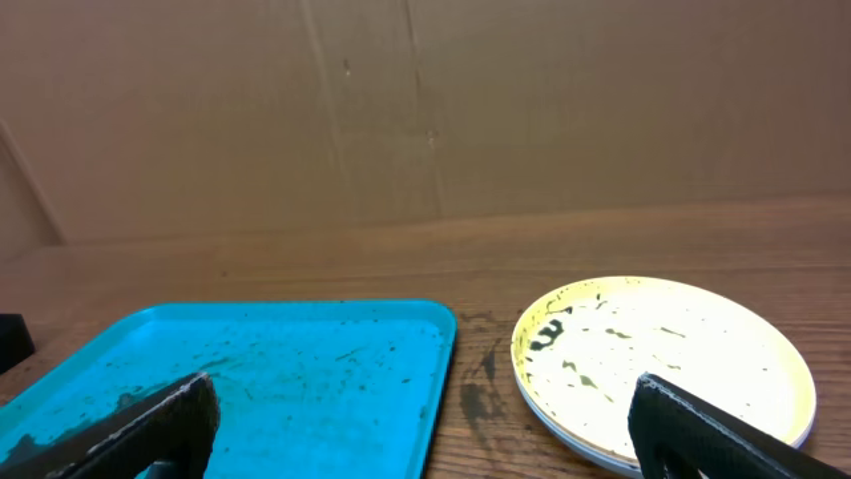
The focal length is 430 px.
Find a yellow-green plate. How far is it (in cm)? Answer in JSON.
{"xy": [613, 327], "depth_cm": 35.5}
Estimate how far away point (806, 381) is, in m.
0.259
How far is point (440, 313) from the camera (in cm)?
41.6
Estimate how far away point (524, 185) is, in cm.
60.4
